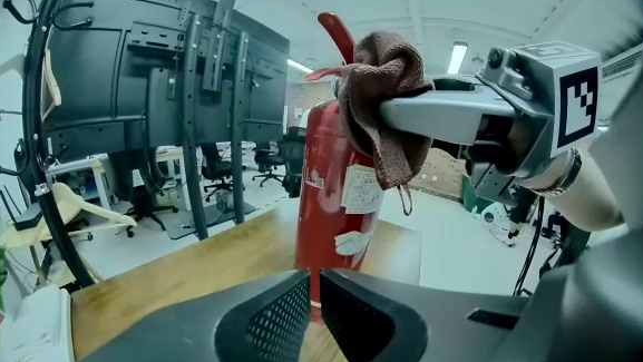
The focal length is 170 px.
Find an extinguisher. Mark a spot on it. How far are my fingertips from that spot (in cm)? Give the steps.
Where the fingertips would meet: pixel (326, 256), depth ~ 11.0 cm
Extinguisher: pixel (340, 196), depth ~ 19.5 cm
Ahead = object depth - fingertip depth = 19.5 - 11.0 = 8.5 cm
Right of the fingertips ~ 2.2 cm
Down from the fingertips ~ -3.3 cm
Total distance = sqrt(ahead**2 + right**2 + down**2) = sqrt(8.5**2 + 2.2**2 + (-3.3)**2) = 9.4 cm
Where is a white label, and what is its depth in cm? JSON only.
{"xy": [362, 195], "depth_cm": 19.3}
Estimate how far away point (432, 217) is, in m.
2.379
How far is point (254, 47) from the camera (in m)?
0.731
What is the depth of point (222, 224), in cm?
76.1
